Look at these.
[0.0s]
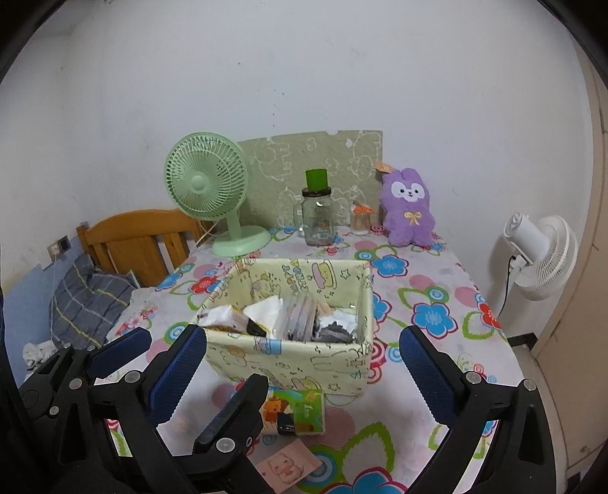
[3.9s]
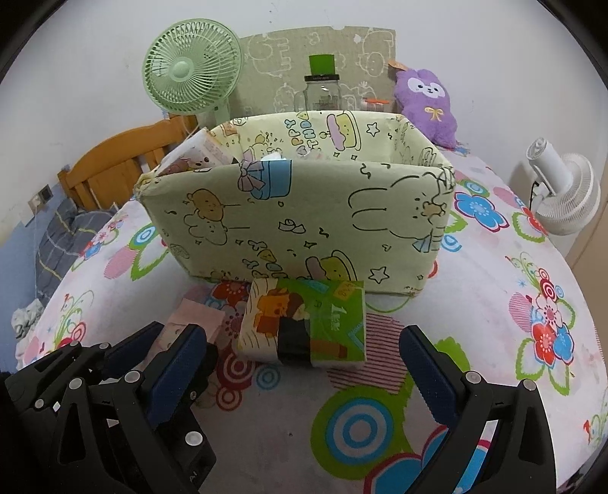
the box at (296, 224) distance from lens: 5.0 in
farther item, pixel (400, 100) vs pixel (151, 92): pixel (400, 100)
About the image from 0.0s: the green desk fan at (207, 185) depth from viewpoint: 18.1 in
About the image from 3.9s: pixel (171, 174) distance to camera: 4.9 in
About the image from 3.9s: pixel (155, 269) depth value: 8.2 in
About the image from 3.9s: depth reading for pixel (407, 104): 15.3 in
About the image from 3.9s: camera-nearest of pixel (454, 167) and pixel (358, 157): pixel (358, 157)
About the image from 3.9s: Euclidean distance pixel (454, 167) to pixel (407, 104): 7.6 in
